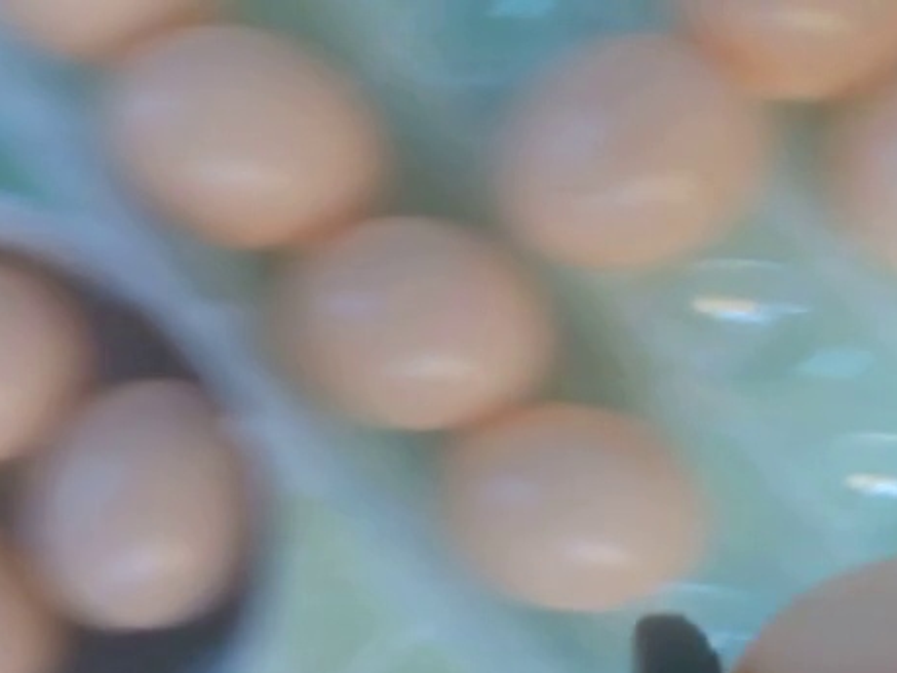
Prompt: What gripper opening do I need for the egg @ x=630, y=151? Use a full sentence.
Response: In reality, the egg @ x=630, y=151 is 4.7 cm wide.

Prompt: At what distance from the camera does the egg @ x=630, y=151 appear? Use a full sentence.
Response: Looking through the camera, the egg @ x=630, y=151 is about 22.3 cm away.

